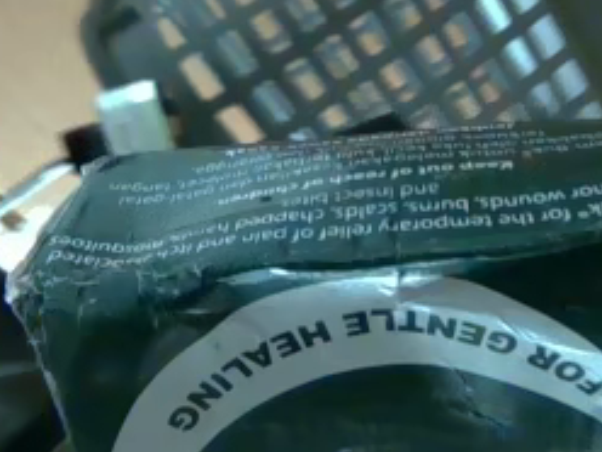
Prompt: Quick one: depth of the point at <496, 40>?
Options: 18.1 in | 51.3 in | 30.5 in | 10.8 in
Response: 18.1 in

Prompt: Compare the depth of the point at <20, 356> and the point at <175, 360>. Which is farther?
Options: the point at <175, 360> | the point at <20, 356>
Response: the point at <20, 356>

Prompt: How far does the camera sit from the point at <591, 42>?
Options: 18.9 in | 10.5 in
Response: 18.9 in

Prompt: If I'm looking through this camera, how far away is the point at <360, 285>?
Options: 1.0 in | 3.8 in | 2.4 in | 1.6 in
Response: 2.4 in

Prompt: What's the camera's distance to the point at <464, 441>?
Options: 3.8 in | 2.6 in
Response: 2.6 in

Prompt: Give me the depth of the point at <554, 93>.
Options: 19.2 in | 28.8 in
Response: 19.2 in

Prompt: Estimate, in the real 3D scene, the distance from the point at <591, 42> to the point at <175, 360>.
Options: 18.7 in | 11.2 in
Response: 18.7 in

